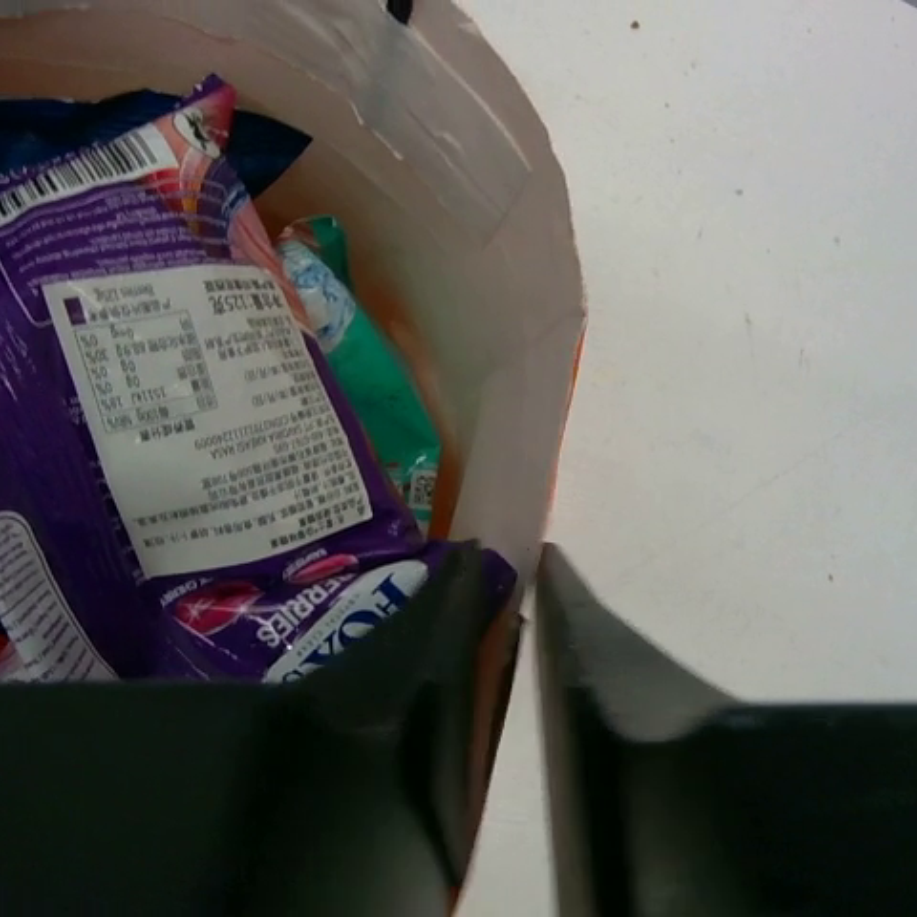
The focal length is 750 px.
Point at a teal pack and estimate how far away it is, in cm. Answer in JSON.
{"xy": [371, 373], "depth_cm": 19.3}
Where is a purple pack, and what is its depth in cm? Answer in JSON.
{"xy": [134, 438], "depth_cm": 13.9}
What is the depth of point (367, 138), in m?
0.170
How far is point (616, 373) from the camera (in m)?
0.423
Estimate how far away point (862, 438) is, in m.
0.473
